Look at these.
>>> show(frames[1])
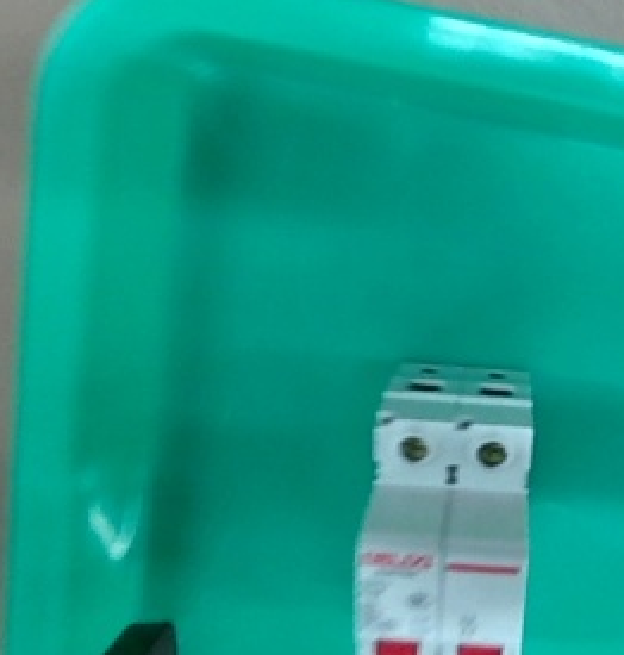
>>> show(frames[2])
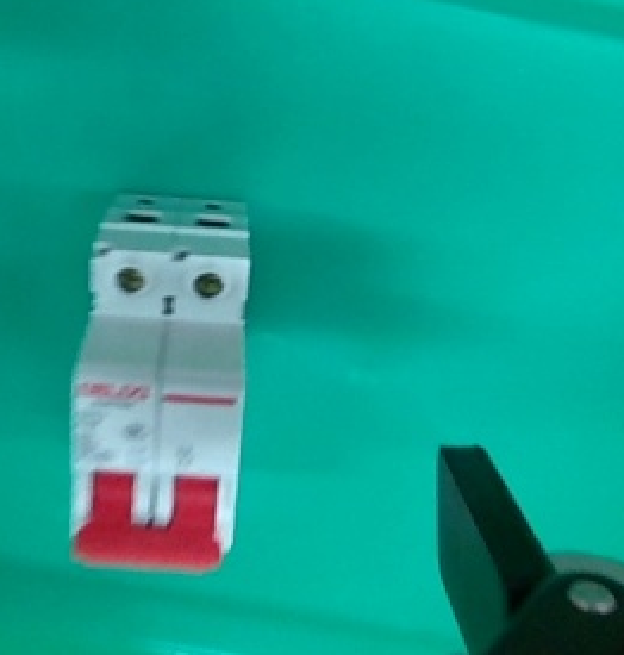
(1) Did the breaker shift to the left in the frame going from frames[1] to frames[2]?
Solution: yes
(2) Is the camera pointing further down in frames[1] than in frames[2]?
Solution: no
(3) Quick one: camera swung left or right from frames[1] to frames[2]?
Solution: right
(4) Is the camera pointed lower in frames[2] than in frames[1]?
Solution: yes
